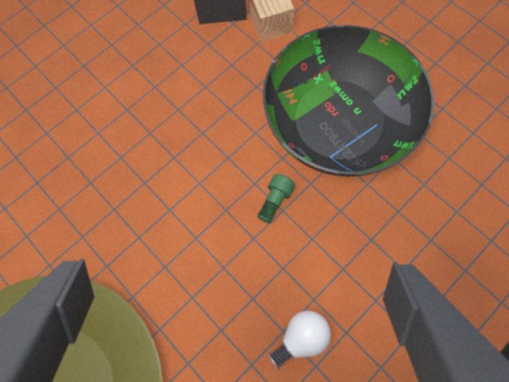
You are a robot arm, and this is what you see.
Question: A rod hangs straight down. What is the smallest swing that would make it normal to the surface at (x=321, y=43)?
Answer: 65°

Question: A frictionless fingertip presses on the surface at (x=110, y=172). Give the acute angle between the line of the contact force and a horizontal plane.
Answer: 90°

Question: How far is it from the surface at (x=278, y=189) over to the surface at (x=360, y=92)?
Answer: 15 cm

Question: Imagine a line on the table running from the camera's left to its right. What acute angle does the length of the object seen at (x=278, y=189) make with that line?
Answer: 62°

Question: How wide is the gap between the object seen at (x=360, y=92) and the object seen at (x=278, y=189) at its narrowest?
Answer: 2 cm

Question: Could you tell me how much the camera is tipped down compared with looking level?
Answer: 72°

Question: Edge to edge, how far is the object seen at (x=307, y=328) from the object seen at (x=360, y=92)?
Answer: 12 cm

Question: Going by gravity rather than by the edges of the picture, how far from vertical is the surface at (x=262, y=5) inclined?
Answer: 90°

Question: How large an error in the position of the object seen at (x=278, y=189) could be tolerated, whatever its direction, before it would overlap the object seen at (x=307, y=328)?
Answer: 9 cm

